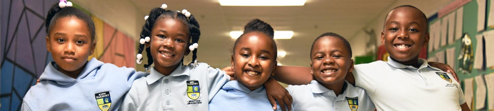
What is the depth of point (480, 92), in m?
3.762
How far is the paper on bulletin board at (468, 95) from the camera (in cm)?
401.6
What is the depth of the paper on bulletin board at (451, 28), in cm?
440.6
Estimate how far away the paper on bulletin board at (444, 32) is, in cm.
461.7
